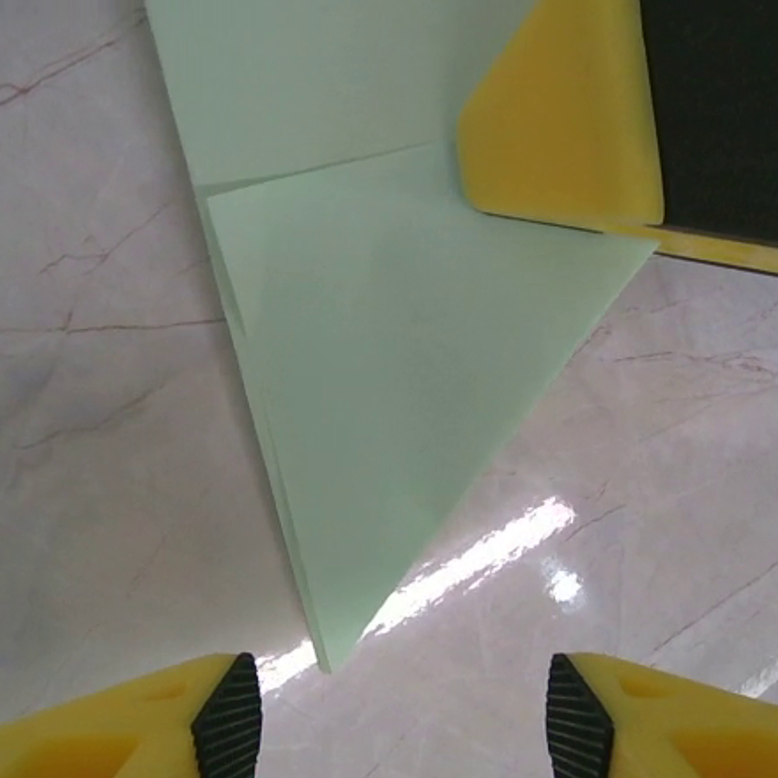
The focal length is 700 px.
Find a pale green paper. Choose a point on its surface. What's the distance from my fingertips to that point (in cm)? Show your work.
Where the fingertips would meet: at (402, 689), depth ≈ 9.3 cm
Pale green paper: at (404, 322), depth ≈ 13.9 cm
Forward = object depth - fingertip depth = 13.9 - 9.3 = 4.6 cm
Right of the fingertips ≈ 0.1 cm
Down from the fingertips ≈ -5.6 cm
Total distance = sqrt(forward^2 + right^2 + down^2) = sqrt(4.6^2 + 0.1^2 + (-5.6)^2) = 7.2 cm
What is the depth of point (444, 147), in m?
0.140
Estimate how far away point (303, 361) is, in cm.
13.4
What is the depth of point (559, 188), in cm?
9.0
